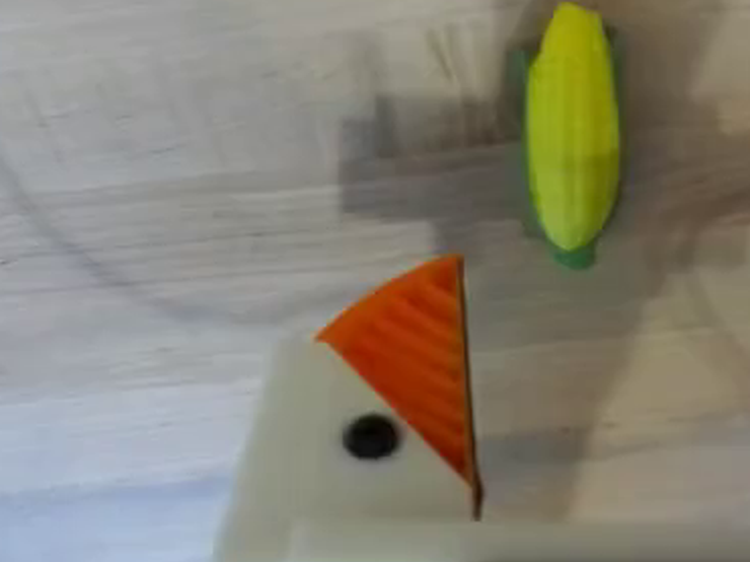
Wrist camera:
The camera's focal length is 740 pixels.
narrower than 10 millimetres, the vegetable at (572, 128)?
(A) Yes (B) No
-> B
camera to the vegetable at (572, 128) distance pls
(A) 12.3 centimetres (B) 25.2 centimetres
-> B
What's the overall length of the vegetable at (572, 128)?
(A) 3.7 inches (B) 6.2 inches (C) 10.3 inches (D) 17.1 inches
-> A
